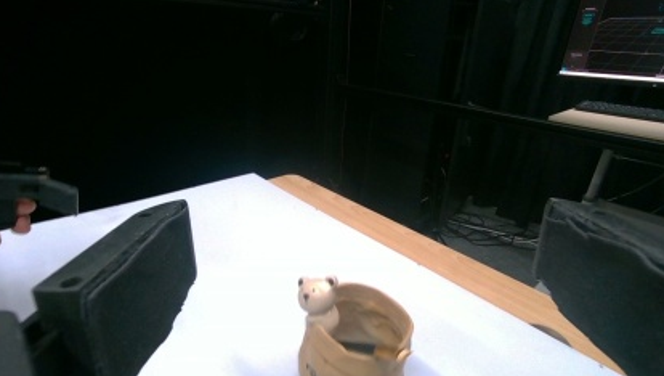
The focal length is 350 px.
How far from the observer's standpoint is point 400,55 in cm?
151.1

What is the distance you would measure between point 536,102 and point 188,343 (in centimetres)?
198.3

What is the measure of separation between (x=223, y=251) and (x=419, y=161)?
4.343 ft

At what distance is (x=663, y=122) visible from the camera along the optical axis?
108.4 centimetres

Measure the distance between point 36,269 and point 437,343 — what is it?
452 mm

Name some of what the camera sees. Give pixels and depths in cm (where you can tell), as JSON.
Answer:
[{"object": "bear", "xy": [318, 299], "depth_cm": 24.1}, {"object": "pencil", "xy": [364, 347]}]

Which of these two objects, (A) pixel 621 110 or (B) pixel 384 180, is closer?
(A) pixel 621 110

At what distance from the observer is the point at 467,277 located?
46.1 centimetres

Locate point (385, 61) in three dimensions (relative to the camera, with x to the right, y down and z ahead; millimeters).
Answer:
(239, -560, 1548)

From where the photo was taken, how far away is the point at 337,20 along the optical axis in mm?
1429

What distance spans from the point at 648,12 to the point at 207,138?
1619 millimetres

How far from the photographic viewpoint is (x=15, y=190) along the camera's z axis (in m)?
0.298

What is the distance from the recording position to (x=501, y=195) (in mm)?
2091

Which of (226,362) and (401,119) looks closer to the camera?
(226,362)

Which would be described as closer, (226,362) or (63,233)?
(226,362)

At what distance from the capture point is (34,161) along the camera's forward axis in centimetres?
98.6

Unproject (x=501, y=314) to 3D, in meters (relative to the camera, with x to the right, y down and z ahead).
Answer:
(0.184, 0.137, 0.376)

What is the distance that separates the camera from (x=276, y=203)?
0.596 meters
